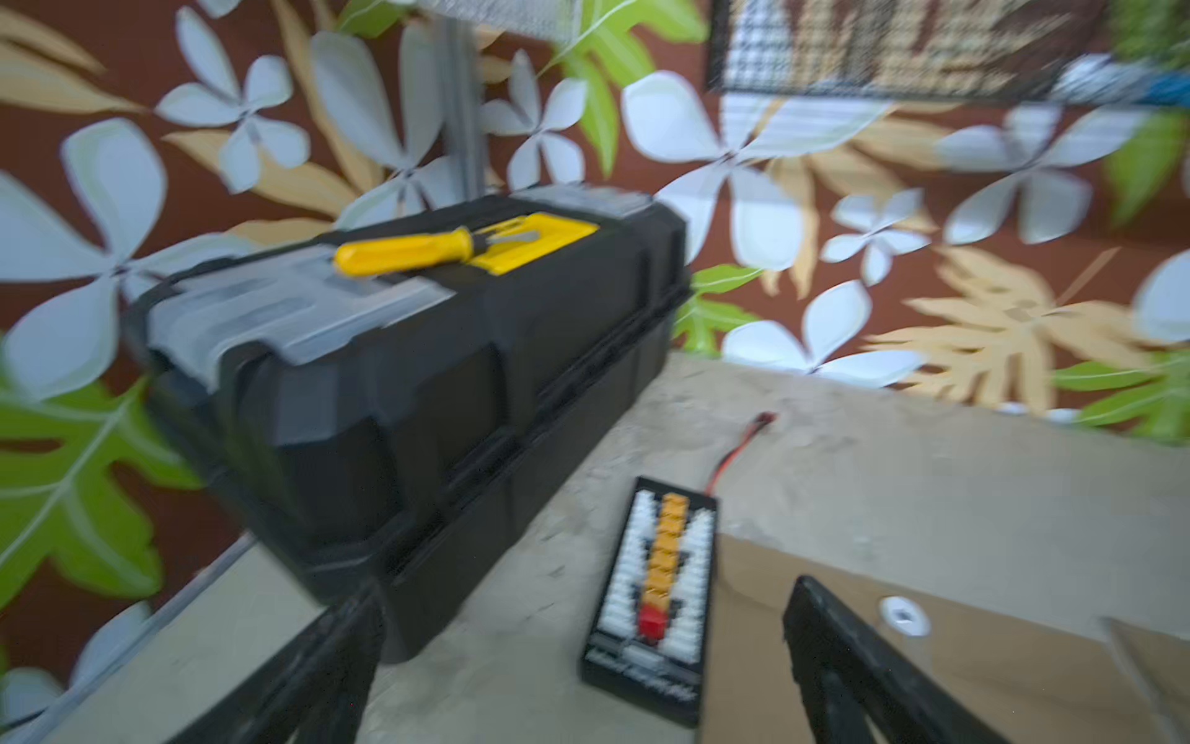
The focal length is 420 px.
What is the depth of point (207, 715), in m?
0.06
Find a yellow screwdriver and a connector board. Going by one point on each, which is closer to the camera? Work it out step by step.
Yellow screwdriver: pixel (405, 248), depth ≈ 23.0 cm
Connector board: pixel (657, 580), depth ≈ 26.5 cm
Comparison: 23.0 < 26.5
Answer: yellow screwdriver
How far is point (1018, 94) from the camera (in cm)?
37.1
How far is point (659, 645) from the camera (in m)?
0.24
